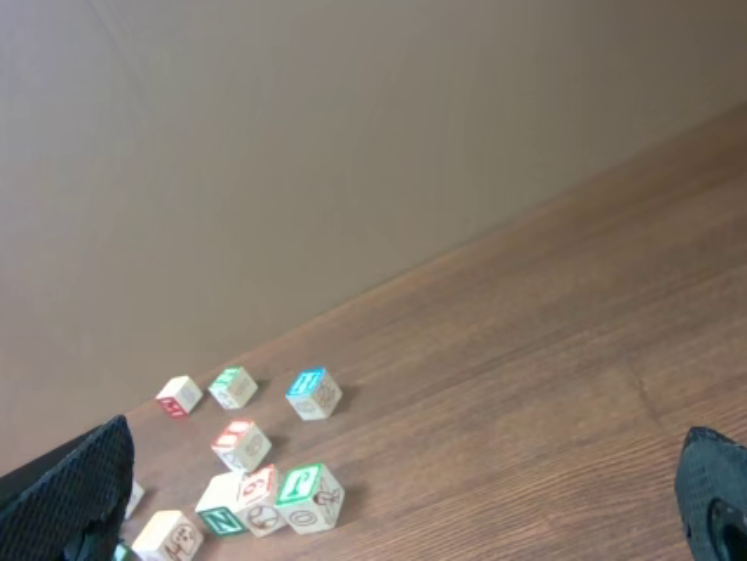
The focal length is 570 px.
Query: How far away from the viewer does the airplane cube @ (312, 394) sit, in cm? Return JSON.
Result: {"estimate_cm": 46.6}
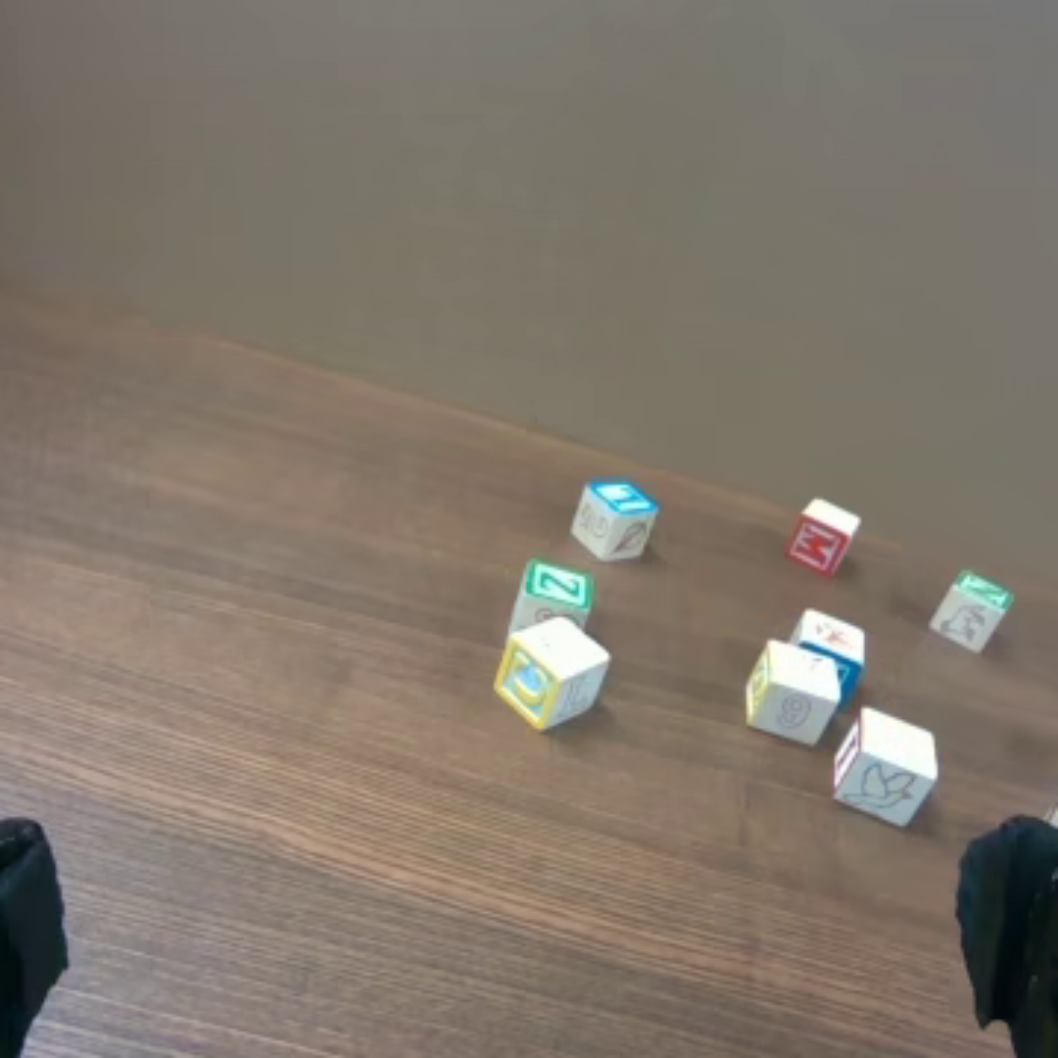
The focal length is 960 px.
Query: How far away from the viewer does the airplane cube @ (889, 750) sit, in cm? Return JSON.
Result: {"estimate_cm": 37.5}
